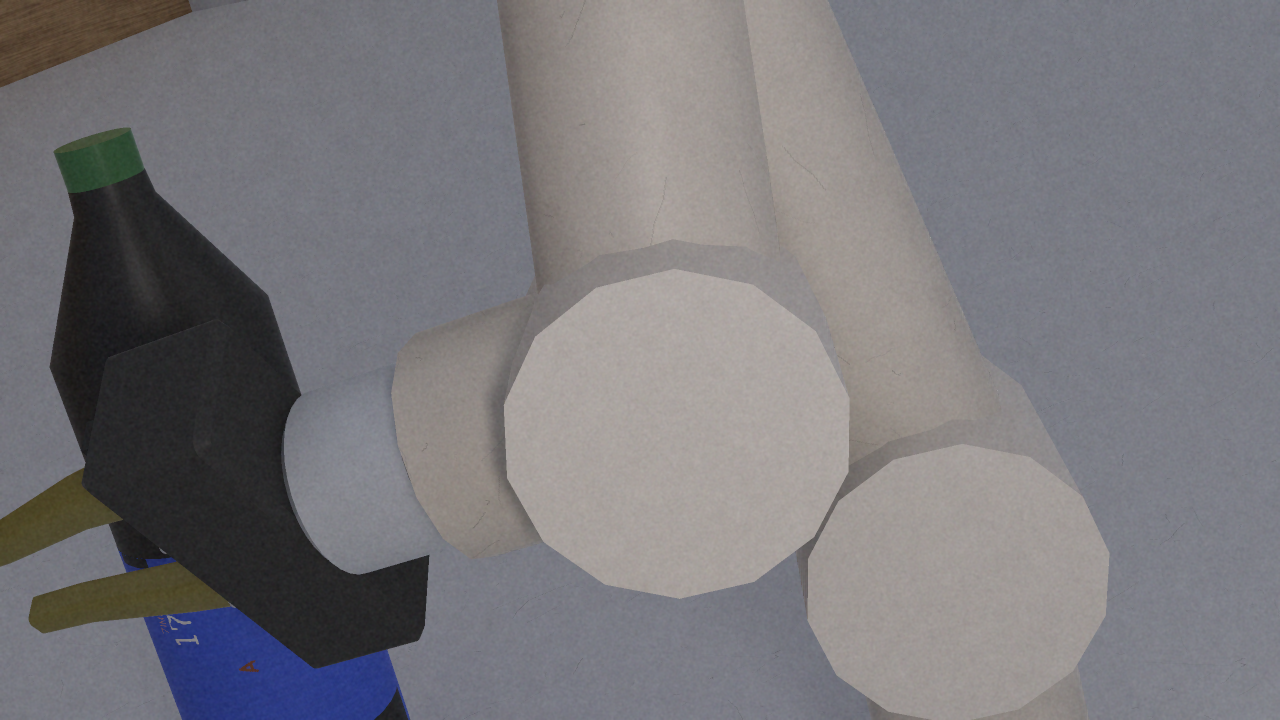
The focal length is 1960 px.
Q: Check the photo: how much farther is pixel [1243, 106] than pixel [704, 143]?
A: 1.03 m.
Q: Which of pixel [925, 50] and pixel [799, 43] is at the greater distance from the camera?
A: Pixel [925, 50].
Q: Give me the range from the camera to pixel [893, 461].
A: 0.56 m.
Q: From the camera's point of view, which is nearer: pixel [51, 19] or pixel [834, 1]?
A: Pixel [834, 1].
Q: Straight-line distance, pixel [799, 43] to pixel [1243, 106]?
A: 1.10 m.
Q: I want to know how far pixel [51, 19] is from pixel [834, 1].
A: 2.45 m.
